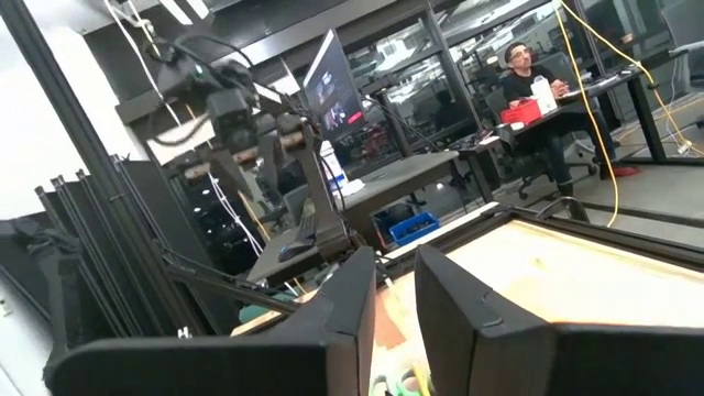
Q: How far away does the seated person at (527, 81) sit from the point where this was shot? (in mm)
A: 2679 mm.
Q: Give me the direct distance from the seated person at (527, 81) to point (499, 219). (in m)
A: 2.313 m.
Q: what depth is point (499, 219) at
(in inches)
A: 31.1 in.
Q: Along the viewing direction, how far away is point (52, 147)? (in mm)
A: 2735 mm.
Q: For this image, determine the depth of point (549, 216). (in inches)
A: 26.4 in.
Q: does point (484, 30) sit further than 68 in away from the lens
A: Yes.
